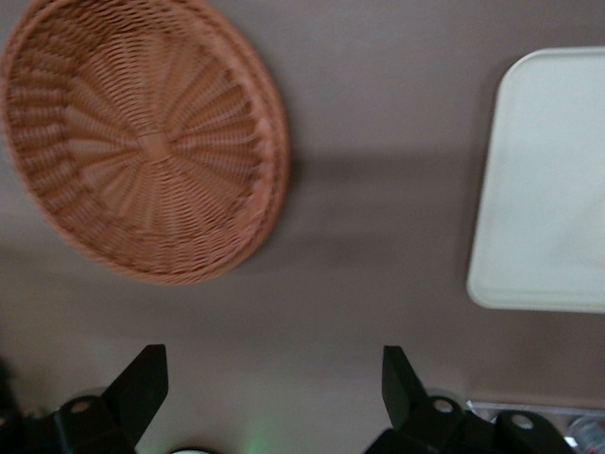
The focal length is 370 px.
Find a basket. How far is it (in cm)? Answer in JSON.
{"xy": [142, 141], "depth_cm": 38.9}
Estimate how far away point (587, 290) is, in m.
0.410
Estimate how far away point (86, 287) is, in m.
0.495
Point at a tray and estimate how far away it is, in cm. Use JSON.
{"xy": [553, 189], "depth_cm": 37.2}
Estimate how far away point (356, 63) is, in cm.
35.0
